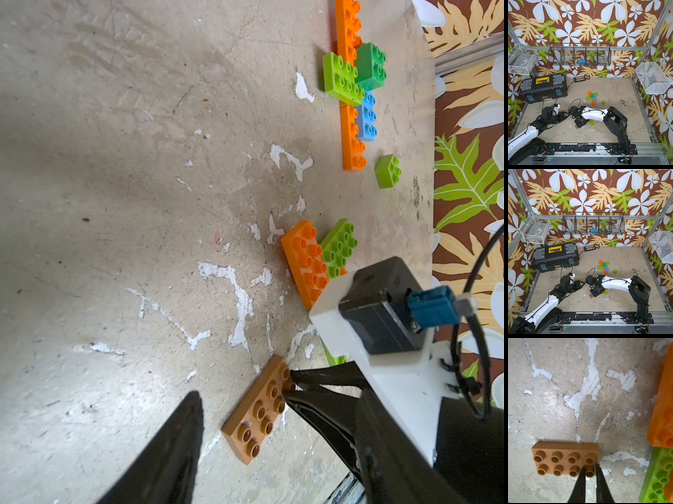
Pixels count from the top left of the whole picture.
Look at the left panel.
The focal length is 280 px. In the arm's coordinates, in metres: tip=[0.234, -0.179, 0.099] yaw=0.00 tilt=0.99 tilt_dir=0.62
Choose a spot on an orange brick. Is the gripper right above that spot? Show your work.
Orange brick: at (304, 261)
Spot straight below the gripper: (152, 353)
Gap right in the picture: about 0.107 m
Gap up in the picture: about 0.045 m
Picture right, in the arm's axes = (cos(yaw), sin(yaw)) = (cos(0.00), sin(0.00)) = (1.000, 0.000)
Picture up, in the arm's axes = (-sin(yaw), cos(yaw)) = (0.000, 1.000)
Move = gap right * picture right + gap up * picture up = 0.107 * (1.000, 0.000) + 0.045 * (0.000, 1.000) = (0.107, 0.045) m
Goal = tip + move = (0.234, -0.179) + (0.107, 0.045) = (0.341, -0.134) m
Distance to move = sqrt(0.107^2 + 0.045^2) = 0.116 m
Lined up (within 0.02 m)? 0.116 >= 0.02, so no
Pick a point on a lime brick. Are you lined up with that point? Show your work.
Lime brick: at (338, 243)
Spot straight below the gripper: (152, 353)
Gap right in the picture: about 0.162 m
Gap up in the picture: about 0.061 m
Picture right, in the arm's axes = (cos(yaw), sin(yaw)) = (cos(0.00), sin(0.00)) = (1.000, 0.000)
Picture up, in the arm's axes = (-sin(yaw), cos(yaw)) = (0.000, 1.000)
Move = gap right * picture right + gap up * picture up = 0.162 * (1.000, 0.000) + 0.061 * (0.000, 1.000) = (0.162, 0.061) m
Goal = tip + move = (0.234, -0.179) + (0.162, 0.061) = (0.396, -0.118) m
Distance to move = sqrt(0.162^2 + 0.061^2) = 0.173 m
Lined up (within 0.02 m)? 0.173 >= 0.02, so no
